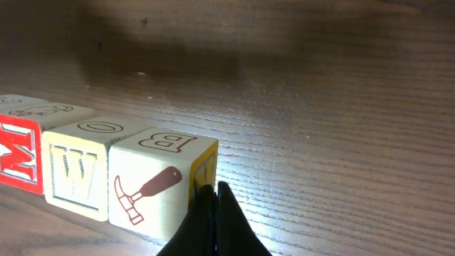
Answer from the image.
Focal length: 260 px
- Give me the range from the camera to the yellow-orange block at <76, 171>. Measure in metres.
- It's roughly 0.094 metres from the lens.
- You're looking through the wrist camera. How would you move to aim straight at the white block at <149, 191>? Measure in metres.
- I'd say 0.019 metres left and 0.011 metres up.
- Can you confirm the yellow-orange block at <76, 171> lies to the right of the end effector?
- No.
